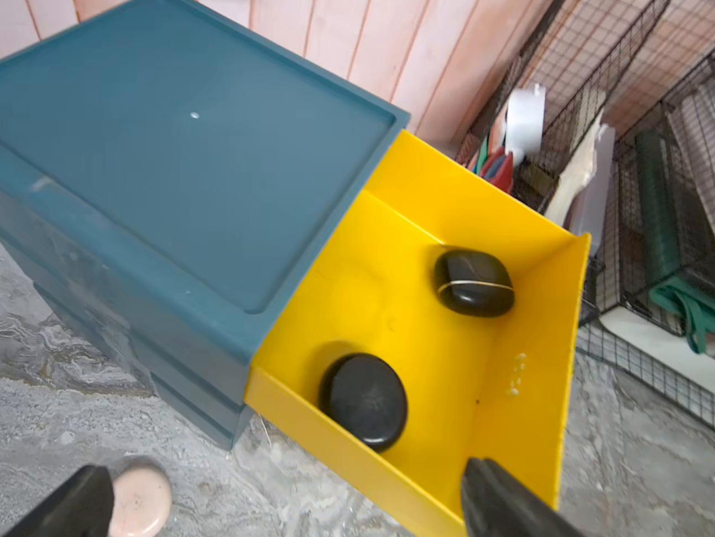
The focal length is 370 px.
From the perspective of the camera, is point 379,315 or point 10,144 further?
point 379,315

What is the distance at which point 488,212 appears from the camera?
0.27 metres

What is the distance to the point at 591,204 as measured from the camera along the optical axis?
47.3cm

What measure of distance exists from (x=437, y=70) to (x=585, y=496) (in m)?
0.51

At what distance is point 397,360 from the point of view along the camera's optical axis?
0.23m

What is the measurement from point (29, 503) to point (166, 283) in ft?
0.85

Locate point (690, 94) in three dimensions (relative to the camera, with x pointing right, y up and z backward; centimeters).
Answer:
(38.0, 19.2, -51.8)

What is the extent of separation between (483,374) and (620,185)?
0.42 metres

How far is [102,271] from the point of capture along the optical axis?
0.476ft

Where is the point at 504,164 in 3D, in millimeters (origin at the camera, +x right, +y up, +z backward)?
(167, 116, -480)

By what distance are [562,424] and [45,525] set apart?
184 mm

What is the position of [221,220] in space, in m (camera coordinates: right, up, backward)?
(-0.063, 0.021, -0.161)

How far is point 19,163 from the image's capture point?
5.48 inches

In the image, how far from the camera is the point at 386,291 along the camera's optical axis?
25.4cm

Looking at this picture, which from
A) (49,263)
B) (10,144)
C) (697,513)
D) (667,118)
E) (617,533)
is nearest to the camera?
(10,144)

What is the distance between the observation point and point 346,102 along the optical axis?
0.23m

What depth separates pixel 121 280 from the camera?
0.463 feet

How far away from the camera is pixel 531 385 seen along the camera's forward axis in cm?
20.9

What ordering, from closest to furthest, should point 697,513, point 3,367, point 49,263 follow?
point 49,263 → point 3,367 → point 697,513

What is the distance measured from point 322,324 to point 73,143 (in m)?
0.16

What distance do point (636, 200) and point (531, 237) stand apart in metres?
0.34

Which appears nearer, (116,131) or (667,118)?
(116,131)

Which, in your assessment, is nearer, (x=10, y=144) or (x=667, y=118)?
(x=10, y=144)
